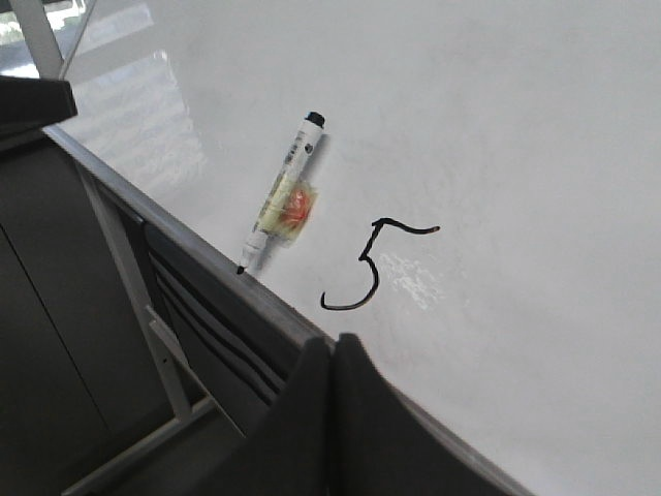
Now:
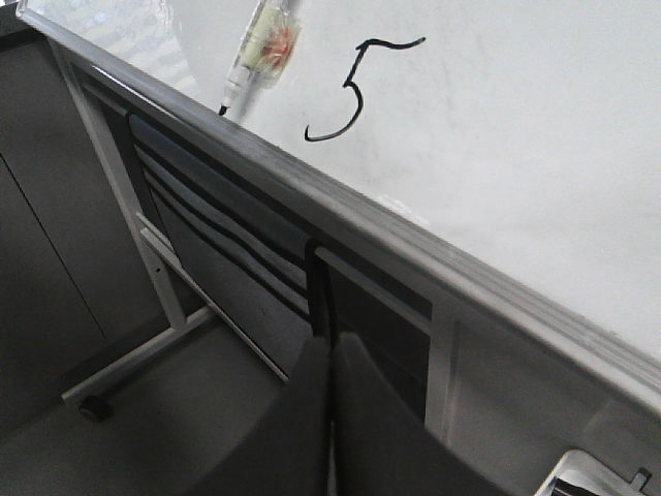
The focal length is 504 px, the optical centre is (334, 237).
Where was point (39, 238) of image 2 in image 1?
[48, 331]
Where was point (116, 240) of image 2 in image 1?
[123, 330]
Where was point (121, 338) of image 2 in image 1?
[123, 428]
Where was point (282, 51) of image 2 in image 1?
[299, 217]
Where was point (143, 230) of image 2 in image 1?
[151, 323]
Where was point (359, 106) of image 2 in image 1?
[375, 283]
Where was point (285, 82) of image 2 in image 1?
[302, 244]
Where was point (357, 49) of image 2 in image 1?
[373, 225]
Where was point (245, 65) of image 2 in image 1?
[263, 230]
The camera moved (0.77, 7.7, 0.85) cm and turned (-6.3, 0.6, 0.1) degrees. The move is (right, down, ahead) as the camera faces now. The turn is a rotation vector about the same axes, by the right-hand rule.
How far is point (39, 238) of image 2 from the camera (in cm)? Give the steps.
In image 1: (48, 331)
Lens distortion: small
Corrected for the turn = (48, 331) rotated by (6.3, -0.6, -0.1) degrees = (45, 275)
Parallax in y = 275 - 238 = 37 px
Pixels from centre = 275 - 237 = 38 px
Depth = (focal length * move down - pixels from centre * move ahead) / parallax = (504 * 7.7 - 38 * 0.85) / 37 = (3880.8 - 32.3) / 37 = 3848.5 / 37 = 104.0 cm
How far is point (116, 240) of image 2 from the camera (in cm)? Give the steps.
In image 1: (123, 330)
Lens distortion: small
Corrected for the turn = (123, 330) rotated by (6.3, -0.6, -0.1) degrees = (120, 274)
Parallax in y = 274 - 240 = 34 px
Pixels from centre = 274 - 237 = 37 px
Depth = (focal length * move down - pixels from centre * move ahead) / parallax = (504 * 7.7 - 37 * 0.85) / 34 = (3880.8 - 31.45) / 34 = 3849.35 / 34 = 113.2 cm
